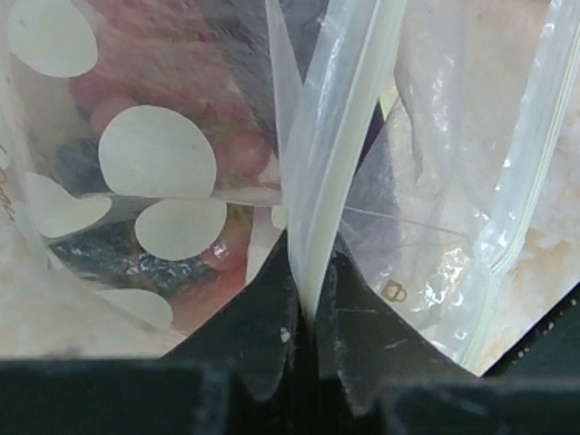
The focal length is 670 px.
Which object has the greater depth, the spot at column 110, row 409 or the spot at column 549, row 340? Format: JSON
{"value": "spot at column 549, row 340"}
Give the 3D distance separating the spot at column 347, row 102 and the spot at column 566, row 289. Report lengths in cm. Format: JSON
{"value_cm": 36.2}
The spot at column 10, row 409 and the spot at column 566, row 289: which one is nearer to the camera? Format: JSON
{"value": "spot at column 10, row 409"}
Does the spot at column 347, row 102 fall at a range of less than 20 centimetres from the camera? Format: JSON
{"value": true}
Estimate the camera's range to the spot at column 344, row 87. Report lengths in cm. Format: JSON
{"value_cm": 9.7}
